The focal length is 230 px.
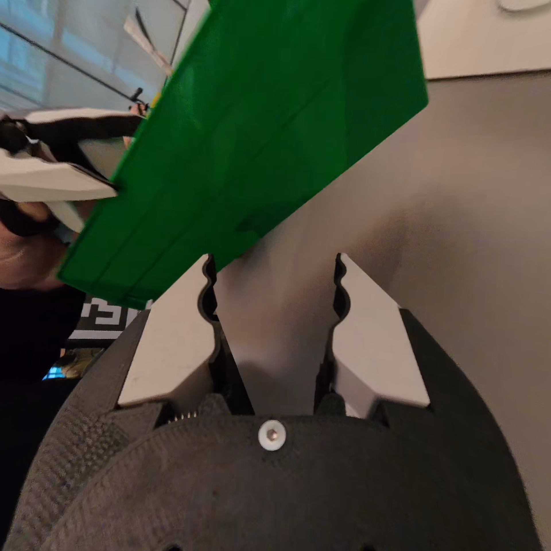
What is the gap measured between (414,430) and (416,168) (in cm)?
24.8

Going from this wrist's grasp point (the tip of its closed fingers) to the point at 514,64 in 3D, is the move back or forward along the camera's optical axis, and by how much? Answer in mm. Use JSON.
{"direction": "forward", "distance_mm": 28}

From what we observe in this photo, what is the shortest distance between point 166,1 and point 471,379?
5.63 metres

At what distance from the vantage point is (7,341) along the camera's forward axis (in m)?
0.28

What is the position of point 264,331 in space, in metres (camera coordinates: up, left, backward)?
(-0.088, 0.018, -0.364)

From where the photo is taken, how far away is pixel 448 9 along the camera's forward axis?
23.1cm

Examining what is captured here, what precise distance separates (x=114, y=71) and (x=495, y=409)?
5.51 metres

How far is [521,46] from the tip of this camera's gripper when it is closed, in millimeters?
252

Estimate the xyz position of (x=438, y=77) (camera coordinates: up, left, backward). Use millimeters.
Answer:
(193, -159, -225)

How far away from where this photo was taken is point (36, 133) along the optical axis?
0.18 m

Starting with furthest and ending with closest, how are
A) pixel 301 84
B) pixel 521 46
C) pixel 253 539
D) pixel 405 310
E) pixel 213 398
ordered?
1. pixel 521 46
2. pixel 301 84
3. pixel 405 310
4. pixel 213 398
5. pixel 253 539

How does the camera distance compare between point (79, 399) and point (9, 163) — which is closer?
point (79, 399)

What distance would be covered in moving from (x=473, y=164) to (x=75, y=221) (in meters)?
0.31

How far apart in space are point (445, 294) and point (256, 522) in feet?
0.68

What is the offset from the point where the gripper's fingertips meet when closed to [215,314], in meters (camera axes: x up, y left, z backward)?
(-0.102, 0.135, -0.367)

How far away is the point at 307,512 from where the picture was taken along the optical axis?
0.04m

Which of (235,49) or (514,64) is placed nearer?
(235,49)

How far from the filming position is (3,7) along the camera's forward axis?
9.632 ft

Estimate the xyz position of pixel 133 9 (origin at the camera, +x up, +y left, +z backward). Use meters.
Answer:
(3.899, 2.085, -3.382)

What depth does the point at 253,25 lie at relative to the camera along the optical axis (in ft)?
0.31

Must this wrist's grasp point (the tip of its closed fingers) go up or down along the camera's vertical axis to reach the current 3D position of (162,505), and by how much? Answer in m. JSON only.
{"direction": "down", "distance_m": 0.055}

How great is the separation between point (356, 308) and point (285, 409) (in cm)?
26.1

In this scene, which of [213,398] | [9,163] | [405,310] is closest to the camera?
[213,398]

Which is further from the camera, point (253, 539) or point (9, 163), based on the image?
point (9, 163)

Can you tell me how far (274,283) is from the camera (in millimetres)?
369

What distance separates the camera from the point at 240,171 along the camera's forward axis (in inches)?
5.63

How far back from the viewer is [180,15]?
3606mm
